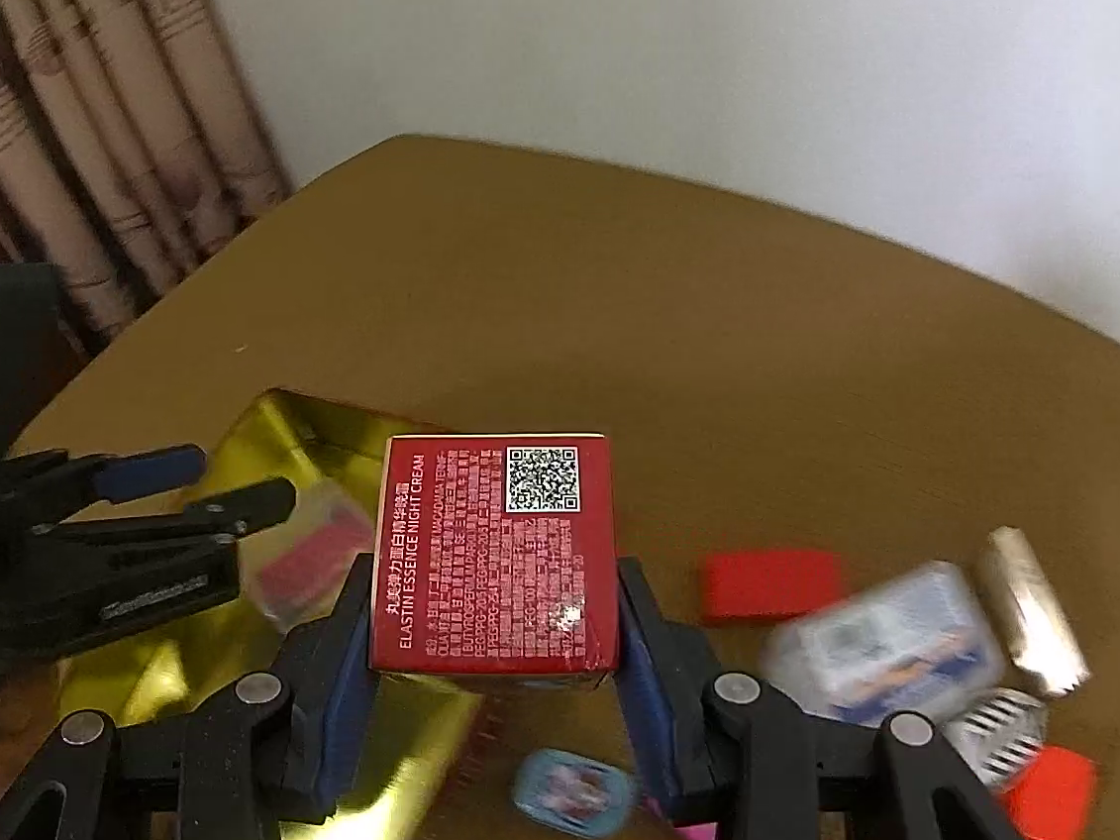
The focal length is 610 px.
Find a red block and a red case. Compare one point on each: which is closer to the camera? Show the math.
Red block: pixel (772, 581), depth ≈ 21.4 cm
Red case: pixel (497, 532), depth ≈ 10.4 cm
Comparison: 10.4 < 21.4
Answer: red case
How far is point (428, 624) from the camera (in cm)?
9.7
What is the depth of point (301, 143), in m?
0.827
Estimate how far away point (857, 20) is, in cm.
33.0
